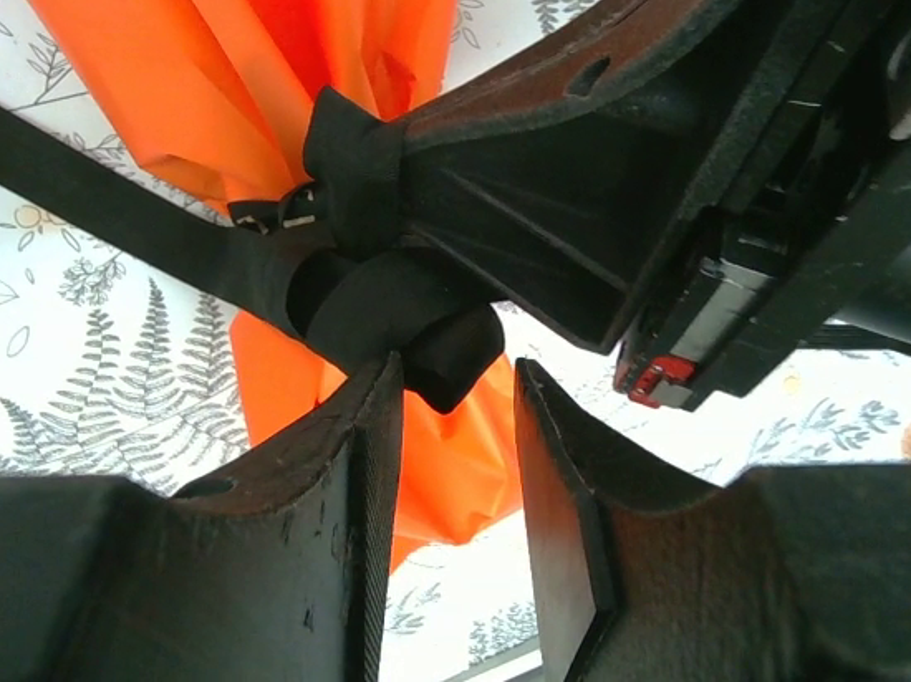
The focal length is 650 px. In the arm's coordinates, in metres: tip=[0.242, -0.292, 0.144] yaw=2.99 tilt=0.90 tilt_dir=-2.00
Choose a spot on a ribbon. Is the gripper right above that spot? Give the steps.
Ribbon: at (424, 335)
Where the gripper would land: (449, 364)
Offset right in the picture ≈ -0.006 m
Offset up in the picture ≈ 0.008 m
Picture right, in the arm's axes = (cos(yaw), sin(yaw)) = (cos(2.99), sin(2.99)) = (-0.989, 0.151)
Picture up, in the arm's axes = (-sin(yaw), cos(yaw)) = (-0.151, -0.989)
Move = offset right × picture right + offset up × picture up = -0.006 × (-0.989, 0.151) + 0.008 × (-0.151, -0.989) = (0.005, -0.009) m
New position = tip + move = (0.242, -0.292) + (0.005, -0.009) = (0.247, -0.301) m
Length of the move = √(0.005² + (-0.009)²) = 0.010 m
Lined up (within 0.02 m)? 0.010 < 0.02, so yes
